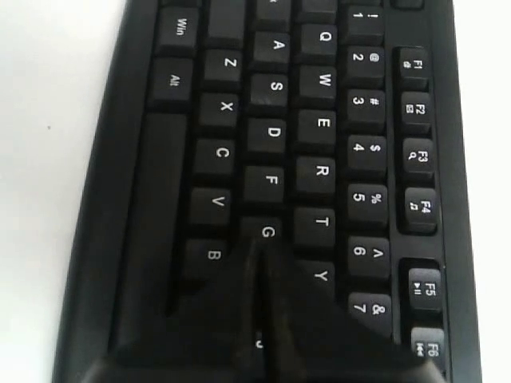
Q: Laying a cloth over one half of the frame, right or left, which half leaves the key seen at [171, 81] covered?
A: left
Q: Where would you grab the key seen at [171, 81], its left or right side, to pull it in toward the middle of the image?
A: right
